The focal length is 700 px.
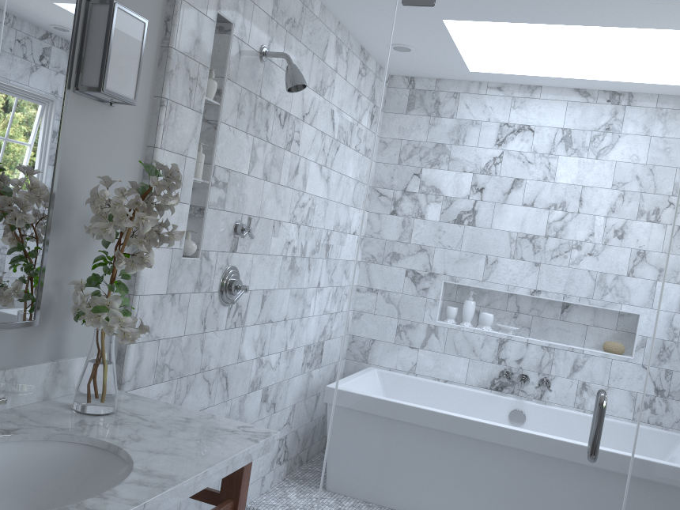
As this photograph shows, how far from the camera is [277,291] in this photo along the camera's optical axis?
18.2 ft

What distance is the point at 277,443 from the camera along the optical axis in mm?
5263

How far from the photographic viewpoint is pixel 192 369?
16.0ft

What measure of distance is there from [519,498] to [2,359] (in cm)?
378

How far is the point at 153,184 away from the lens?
5.72 feet

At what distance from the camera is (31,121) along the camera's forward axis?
1771 millimetres

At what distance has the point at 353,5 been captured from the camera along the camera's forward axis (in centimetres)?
662

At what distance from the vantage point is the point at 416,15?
6493 mm

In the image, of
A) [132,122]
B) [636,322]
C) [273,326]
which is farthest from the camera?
[636,322]

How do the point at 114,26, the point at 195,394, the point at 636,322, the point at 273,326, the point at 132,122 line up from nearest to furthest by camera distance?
1. the point at 114,26
2. the point at 132,122
3. the point at 195,394
4. the point at 273,326
5. the point at 636,322

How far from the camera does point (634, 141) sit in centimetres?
645

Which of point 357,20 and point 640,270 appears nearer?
point 640,270

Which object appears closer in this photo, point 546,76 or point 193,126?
point 193,126

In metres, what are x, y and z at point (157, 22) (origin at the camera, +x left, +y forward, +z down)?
(0.58, 2.24, -0.74)

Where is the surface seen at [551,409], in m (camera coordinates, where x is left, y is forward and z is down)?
(-1.66, 5.51, 1.22)

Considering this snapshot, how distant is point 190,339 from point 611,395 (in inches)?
130

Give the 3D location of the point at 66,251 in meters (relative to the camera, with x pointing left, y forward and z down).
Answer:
(0.78, 2.00, -0.01)

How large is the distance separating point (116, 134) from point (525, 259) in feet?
15.2

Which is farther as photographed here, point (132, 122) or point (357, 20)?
point (357, 20)

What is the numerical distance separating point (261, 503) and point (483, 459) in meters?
1.60

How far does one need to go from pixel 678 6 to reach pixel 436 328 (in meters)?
3.28

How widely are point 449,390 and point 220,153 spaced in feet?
8.81

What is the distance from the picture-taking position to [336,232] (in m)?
6.26
